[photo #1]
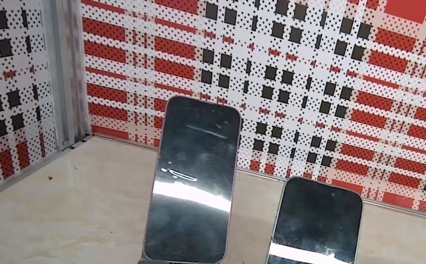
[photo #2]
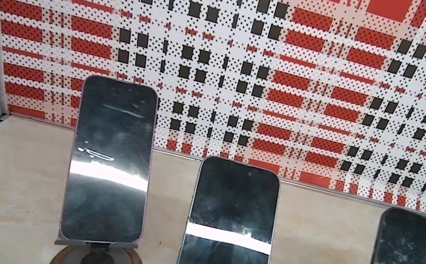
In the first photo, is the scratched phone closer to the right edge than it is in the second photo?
yes
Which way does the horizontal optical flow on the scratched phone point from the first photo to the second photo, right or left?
left
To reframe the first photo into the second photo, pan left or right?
right
